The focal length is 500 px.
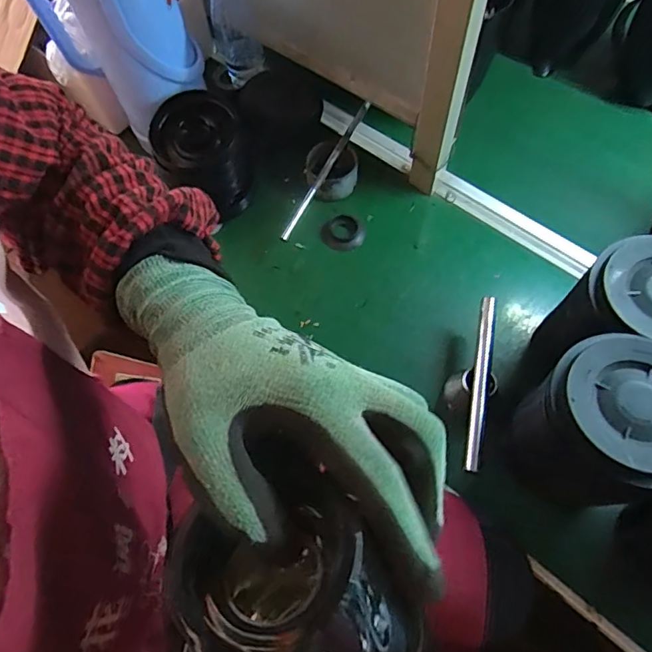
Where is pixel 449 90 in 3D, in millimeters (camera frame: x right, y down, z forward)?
(159, -307, 647)

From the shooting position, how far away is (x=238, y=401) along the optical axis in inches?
8.51

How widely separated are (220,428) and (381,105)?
652 millimetres

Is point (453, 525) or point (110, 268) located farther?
point (453, 525)

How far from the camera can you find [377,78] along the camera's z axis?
697 millimetres

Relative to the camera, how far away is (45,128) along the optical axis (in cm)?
30.1

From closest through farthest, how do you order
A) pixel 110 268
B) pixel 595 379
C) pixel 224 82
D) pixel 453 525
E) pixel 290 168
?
pixel 110 268 < pixel 595 379 < pixel 453 525 < pixel 290 168 < pixel 224 82

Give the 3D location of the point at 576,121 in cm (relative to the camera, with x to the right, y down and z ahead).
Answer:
(35.9, -29.5, 72.7)

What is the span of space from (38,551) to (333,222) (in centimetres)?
58.9

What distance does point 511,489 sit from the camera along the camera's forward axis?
577 mm

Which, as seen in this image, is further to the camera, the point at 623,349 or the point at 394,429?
the point at 623,349

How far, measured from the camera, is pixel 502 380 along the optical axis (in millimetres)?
619

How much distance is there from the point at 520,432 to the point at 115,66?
0.669 metres

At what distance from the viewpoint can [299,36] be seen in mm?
710

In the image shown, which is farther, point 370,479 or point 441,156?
point 441,156

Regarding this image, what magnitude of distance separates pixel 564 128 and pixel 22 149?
70.8 centimetres

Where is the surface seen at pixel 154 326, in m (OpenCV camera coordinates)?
(-0.087, 0.000, 0.250)

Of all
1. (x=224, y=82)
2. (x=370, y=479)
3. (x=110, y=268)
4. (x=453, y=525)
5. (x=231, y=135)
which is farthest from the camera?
(x=224, y=82)

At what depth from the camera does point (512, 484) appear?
0.575 m

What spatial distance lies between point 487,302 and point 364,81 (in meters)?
0.372

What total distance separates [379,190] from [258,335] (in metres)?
0.570

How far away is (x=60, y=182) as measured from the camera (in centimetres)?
31.3

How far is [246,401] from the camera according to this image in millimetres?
216
